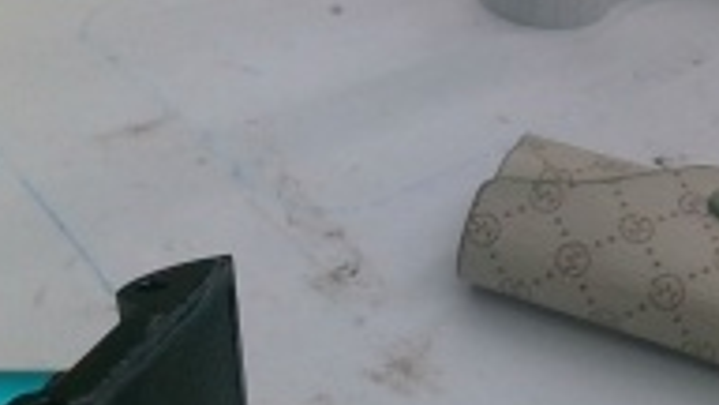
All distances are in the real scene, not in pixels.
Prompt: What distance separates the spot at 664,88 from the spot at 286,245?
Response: 165 millimeters

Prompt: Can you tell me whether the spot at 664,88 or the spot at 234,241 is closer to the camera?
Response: the spot at 234,241

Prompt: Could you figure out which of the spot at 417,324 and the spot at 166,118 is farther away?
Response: the spot at 166,118

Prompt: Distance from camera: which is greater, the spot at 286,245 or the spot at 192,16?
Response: the spot at 192,16

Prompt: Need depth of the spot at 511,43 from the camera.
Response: 335 millimeters

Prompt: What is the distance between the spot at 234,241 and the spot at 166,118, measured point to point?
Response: 70 millimeters

